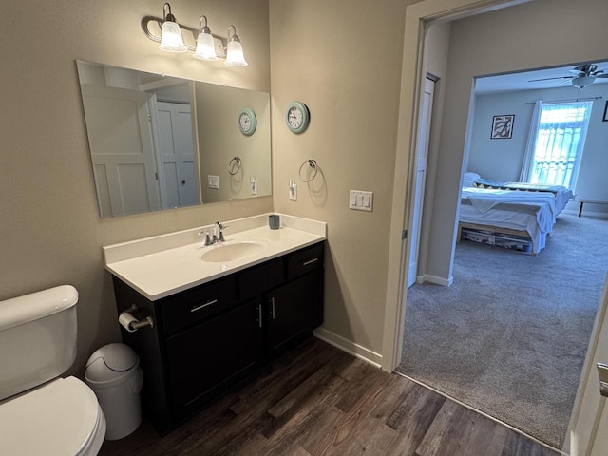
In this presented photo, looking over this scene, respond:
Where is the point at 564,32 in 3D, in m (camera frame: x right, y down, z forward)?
(1.93, -1.45, 2.38)

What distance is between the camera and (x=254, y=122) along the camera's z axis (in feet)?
7.38

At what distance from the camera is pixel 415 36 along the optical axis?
62.1 inches

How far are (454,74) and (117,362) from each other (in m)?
3.38

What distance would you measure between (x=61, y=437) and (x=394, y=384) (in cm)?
165

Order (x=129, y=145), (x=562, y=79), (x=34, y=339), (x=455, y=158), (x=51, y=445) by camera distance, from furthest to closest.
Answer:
(x=562, y=79), (x=455, y=158), (x=129, y=145), (x=34, y=339), (x=51, y=445)

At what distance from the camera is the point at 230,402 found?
1813 mm

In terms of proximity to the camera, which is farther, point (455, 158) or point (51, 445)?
point (455, 158)

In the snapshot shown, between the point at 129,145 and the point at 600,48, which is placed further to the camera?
the point at 600,48

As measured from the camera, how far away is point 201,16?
1825 millimetres

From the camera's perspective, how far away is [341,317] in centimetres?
226

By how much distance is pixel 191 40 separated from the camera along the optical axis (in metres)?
1.82

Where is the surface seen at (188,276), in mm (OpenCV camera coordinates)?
(-544, 231, 1510)

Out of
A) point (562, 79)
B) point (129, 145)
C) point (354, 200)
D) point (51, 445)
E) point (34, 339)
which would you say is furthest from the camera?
point (562, 79)

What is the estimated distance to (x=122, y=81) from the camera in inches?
63.5

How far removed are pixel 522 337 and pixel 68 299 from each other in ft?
9.61

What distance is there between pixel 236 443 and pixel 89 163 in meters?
1.54

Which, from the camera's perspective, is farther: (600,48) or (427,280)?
(427,280)

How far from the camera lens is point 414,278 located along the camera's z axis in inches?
134

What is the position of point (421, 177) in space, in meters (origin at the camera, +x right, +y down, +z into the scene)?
(1.11, -0.48, 3.04)

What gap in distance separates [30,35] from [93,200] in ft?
2.36

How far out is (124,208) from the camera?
1709 mm

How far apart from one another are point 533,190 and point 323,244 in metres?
4.97
